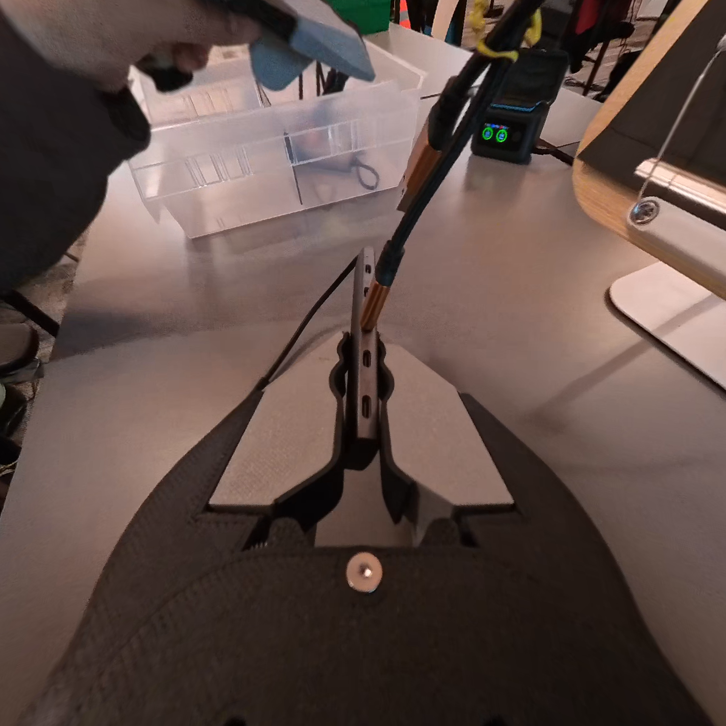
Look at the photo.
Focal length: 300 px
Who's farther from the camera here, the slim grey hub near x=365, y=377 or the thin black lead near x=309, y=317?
The thin black lead
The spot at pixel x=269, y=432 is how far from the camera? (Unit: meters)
Around 0.08 meters
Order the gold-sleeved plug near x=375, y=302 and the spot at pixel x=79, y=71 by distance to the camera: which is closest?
The gold-sleeved plug near x=375, y=302
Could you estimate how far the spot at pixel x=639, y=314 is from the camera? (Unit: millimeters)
Around 234 millimeters
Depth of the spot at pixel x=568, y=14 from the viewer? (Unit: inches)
Around 64 inches
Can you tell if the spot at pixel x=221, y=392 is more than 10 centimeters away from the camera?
Yes
